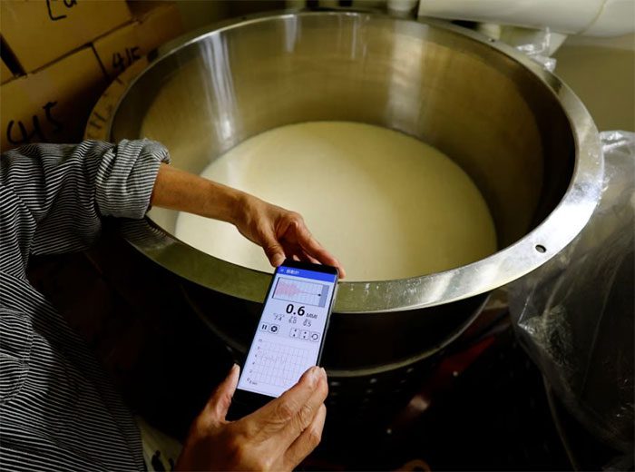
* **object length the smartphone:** 145 millimetres
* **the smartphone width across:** 62 millimetres
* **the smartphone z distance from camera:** 507 millimetres
